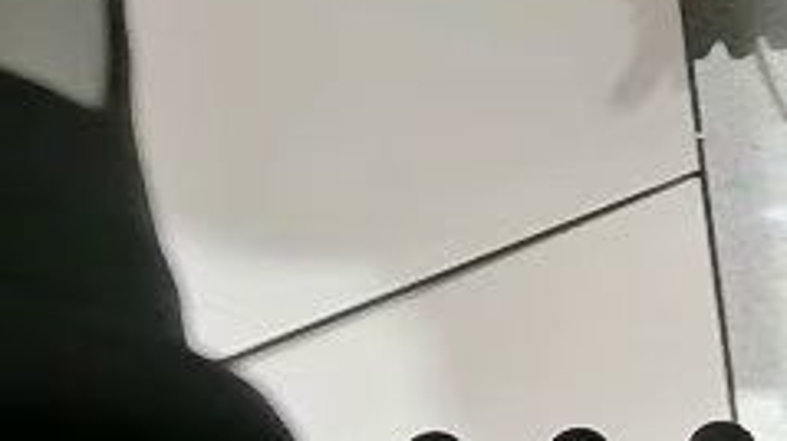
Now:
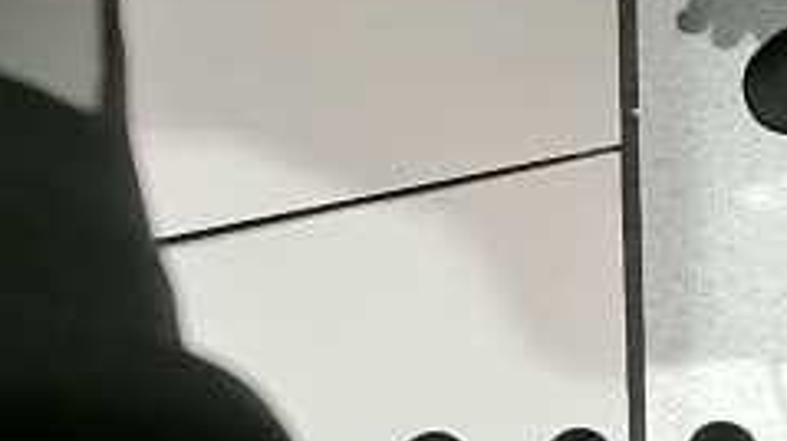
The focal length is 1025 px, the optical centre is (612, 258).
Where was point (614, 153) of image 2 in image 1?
[694, 179]
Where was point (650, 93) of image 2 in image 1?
[712, 115]
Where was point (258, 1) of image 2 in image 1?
[376, 72]
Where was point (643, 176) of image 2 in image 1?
[715, 200]
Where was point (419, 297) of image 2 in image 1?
[541, 351]
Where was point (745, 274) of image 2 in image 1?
out of view
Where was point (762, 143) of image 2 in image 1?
out of view
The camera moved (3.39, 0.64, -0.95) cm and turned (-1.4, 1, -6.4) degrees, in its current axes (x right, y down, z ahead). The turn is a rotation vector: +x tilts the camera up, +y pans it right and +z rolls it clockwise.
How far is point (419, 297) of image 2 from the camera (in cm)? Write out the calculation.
Match in image 1: (541, 351)
Lens distortion: small
Corrected for the turn = (541, 351) rotated by (1.4, -1, 6.4) degrees = (515, 316)
Disparity in x = 515 - 419 = 96 px
Pixels from centre = 515 - 612 = -97 px
Depth = (focal length * move right - pixels from centre * move ahead) / disparity = (1025 * 3.39 - (-97) * (-0.95)) / 96 = (3474.75 - 92.15) / 96 = 3382.6 / 96 = 35.2 cm
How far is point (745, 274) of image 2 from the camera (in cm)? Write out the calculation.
Match in image 1: out of view, so can't triangulate
Depth by eye ~ 60.4 cm
